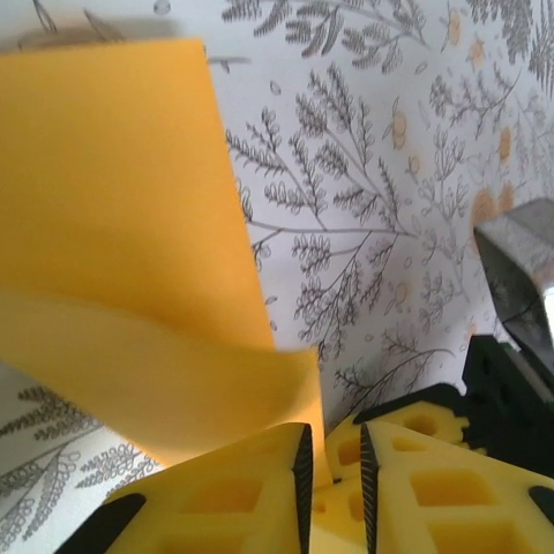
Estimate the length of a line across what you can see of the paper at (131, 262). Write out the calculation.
True size ≈ 8.9 cm
Endpoints: (114, 44), (146, 452)
Size in pixels = √((146 - 114)² + (452 - 44)²) = 409 px
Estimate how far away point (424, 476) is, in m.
0.071
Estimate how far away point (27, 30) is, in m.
0.079
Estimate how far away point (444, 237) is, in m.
0.223
